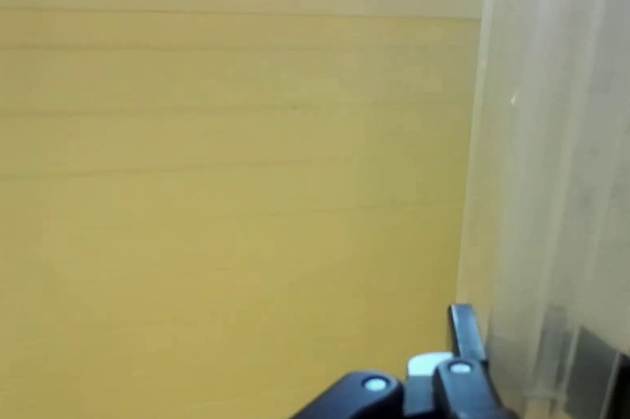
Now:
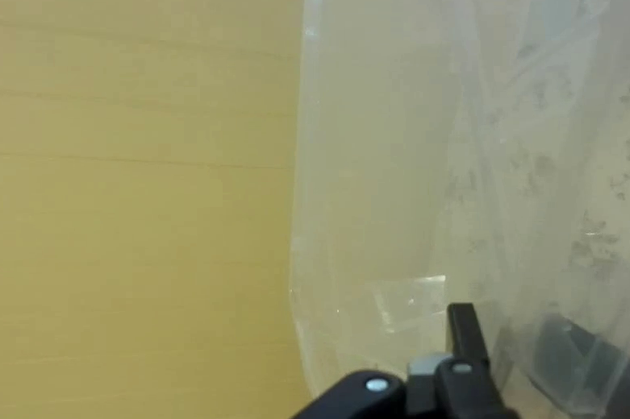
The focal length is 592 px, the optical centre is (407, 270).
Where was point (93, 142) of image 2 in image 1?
[264, 200]
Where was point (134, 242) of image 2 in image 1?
[299, 284]
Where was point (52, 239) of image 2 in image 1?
[234, 289]
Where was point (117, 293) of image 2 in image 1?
[286, 332]
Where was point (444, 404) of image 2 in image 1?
on the gripper
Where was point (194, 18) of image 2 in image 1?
[341, 81]
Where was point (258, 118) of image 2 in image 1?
[397, 159]
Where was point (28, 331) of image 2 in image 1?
[216, 374]
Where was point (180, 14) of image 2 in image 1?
[330, 79]
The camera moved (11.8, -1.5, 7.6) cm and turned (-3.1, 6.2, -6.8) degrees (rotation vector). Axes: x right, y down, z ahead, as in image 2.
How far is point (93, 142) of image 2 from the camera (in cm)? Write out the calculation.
In image 1: (264, 200)
Lens distortion: small
With the camera's turn undone = (264, 200) rotated by (3.1, -6.2, 6.8) degrees = (204, 143)
Shift in x = 204 - 93 = 111 px
Pixels from centre = 204 - 407 = -203 px
Depth = (focal length * move right - pixels from centre * move ahead) / shift = (592 * 11.8 - (-203) * 7.6) / 111 = (6985.6 - (-1542.8)) / 111 = 8528.4 / 111 = 76.8 cm
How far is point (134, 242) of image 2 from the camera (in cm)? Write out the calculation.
In image 1: (299, 284)
Lens distortion: small
With the camera's turn undone = (299, 284) rotated by (3.1, -6.2, 6.8) degrees = (232, 235)
Shift in x = 232 - 134 = 98 px
Pixels from centre = 232 - 407 = -175 px
Depth = (focal length * move right - pixels from centre * move ahead) / shift = (592 * 11.8 - (-175) * 7.6) / 98 = (6985.6 - (-1330)) / 98 = 8315.6 / 98 = 84.9 cm
